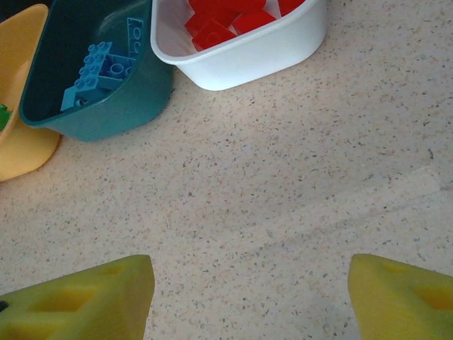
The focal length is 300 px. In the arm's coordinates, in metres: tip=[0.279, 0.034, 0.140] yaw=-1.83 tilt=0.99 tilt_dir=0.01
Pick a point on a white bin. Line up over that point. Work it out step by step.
White bin: at (278, 45)
Spot straight below the gripper: (324, 292)
Offset right in the image ≈ -0.006 m
Offset up in the image ≈ 0.180 m
Image right, in the arm's axes = (cos(yaw), sin(yaw)) = (cos(-1.83), sin(-1.83)) = (-0.256, -0.967)
Image up, in the arm's axes = (-sin(yaw), cos(yaw)) = (0.967, -0.256)
Move = offset right × image right + offset up × image up = -0.006 × (-0.256, -0.967) + 0.180 × (0.967, -0.256) = (0.176, -0.040) m
Target = tip + move = (0.279, 0.034) + (0.176, -0.040) = (0.455, -0.006) m
Length of the move = √(0.176² + (-0.040)²) = 0.180 m
Lined up before the move (within 0.02 m)? 0.180 ≥ 0.02, so no
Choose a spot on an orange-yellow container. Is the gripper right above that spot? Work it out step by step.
Orange-yellow container: at (24, 147)
Spot straight below the gripper: (324, 292)
Offset right in the image ≈ -0.301 m
Offset up in the image ≈ 0.151 m
Image right, in the arm's axes = (cos(yaw), sin(yaw)) = (cos(-1.83), sin(-1.83)) = (-0.256, -0.967)
Image up, in the arm's axes = (-sin(yaw), cos(yaw)) = (0.967, -0.256)
Move = offset right × image right + offset up × image up = -0.301 × (-0.256, -0.967) + 0.151 × (0.967, -0.256) = (0.223, 0.252) m
Target = tip + move = (0.279, 0.034) + (0.223, 0.252) = (0.502, 0.286) m
Length of the move = √(0.223² + 0.252²) = 0.337 m
Lined up (within 0.02 m)? 0.337 ≥ 0.02, so no
